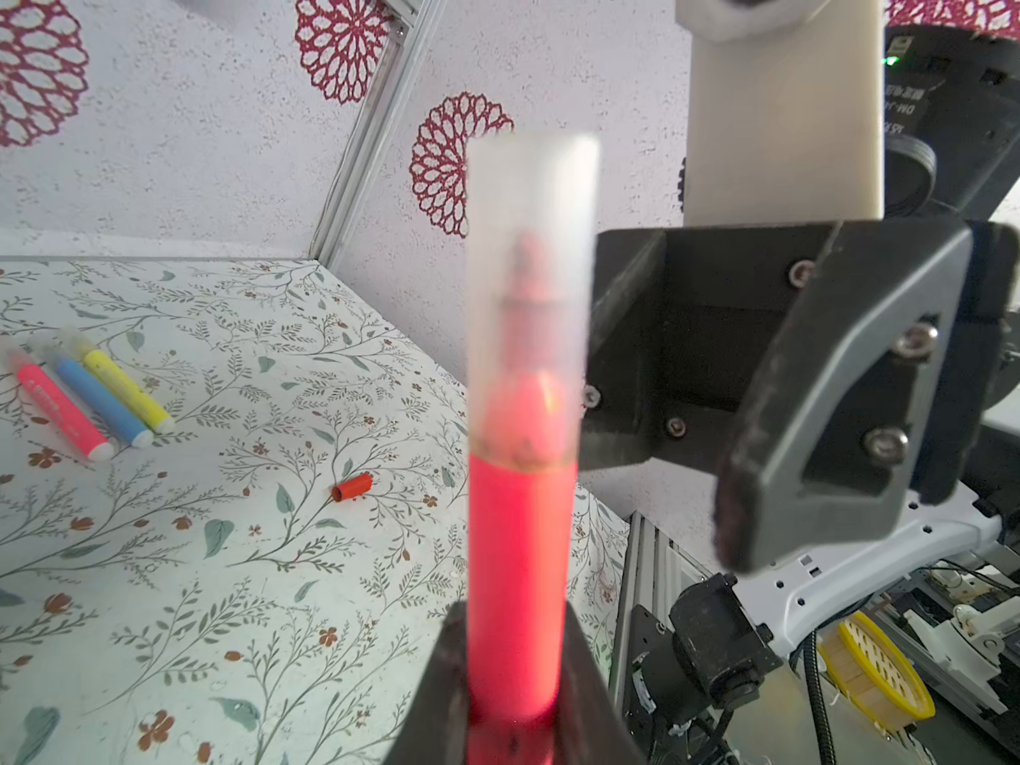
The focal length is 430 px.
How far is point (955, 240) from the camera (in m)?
0.081
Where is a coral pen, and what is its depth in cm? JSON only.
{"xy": [531, 176], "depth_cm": 4.8}
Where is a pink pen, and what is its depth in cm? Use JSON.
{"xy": [42, 389], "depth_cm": 33.3}
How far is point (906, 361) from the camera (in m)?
0.088
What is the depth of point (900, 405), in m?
0.090
